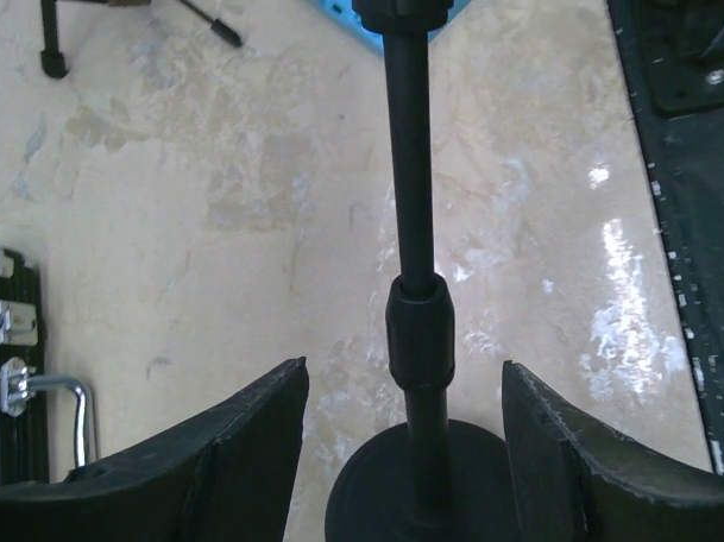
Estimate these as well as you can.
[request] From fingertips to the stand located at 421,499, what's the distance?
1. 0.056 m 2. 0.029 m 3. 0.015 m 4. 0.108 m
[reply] 4.
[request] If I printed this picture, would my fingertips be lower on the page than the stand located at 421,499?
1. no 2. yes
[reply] 1.
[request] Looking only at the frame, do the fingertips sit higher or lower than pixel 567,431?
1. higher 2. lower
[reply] 1.
